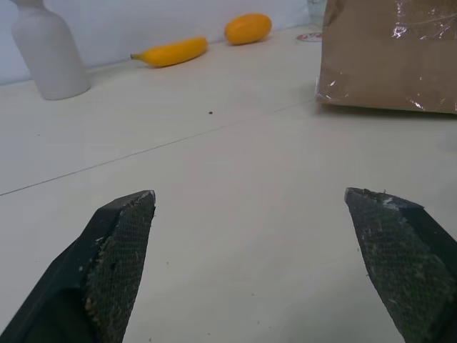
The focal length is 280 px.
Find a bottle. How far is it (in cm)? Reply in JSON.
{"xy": [41, 35], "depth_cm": 39.9}
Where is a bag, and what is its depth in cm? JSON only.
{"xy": [389, 50], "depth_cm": 27.6}
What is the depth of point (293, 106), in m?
0.339
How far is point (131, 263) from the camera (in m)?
0.078
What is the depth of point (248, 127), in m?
0.308
